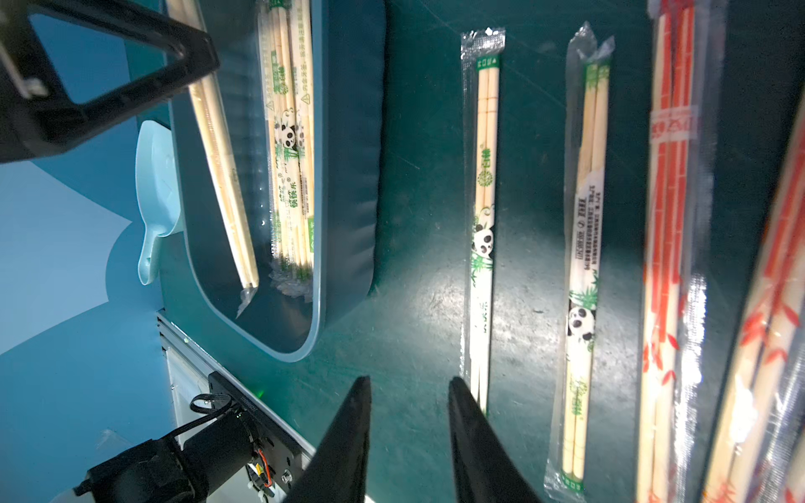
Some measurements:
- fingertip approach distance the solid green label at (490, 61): 4.1 inches
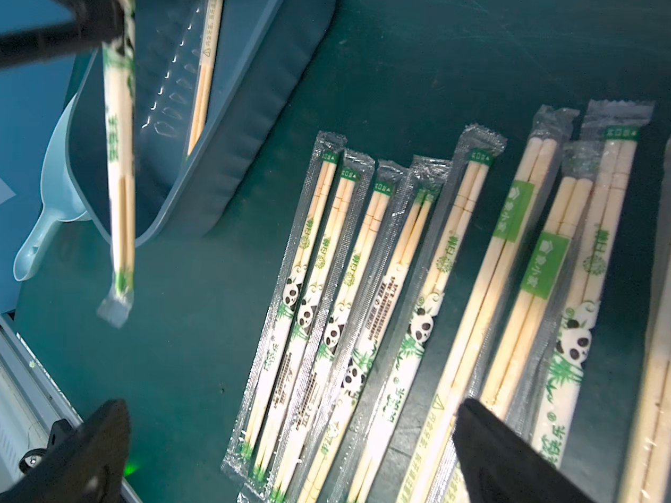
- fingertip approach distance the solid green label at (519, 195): 3.9 inches
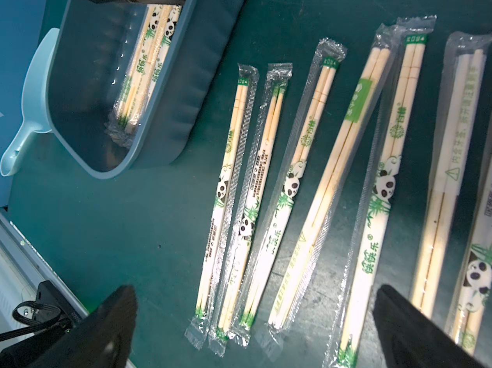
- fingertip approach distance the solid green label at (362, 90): 4.5 inches
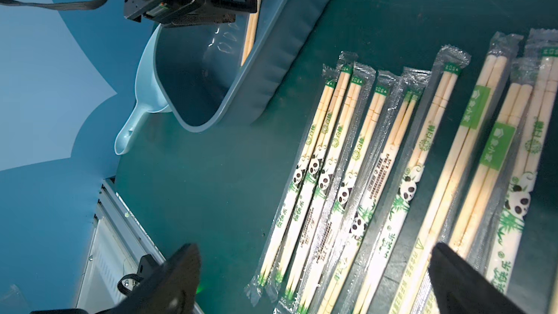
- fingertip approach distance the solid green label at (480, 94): 3.9 inches
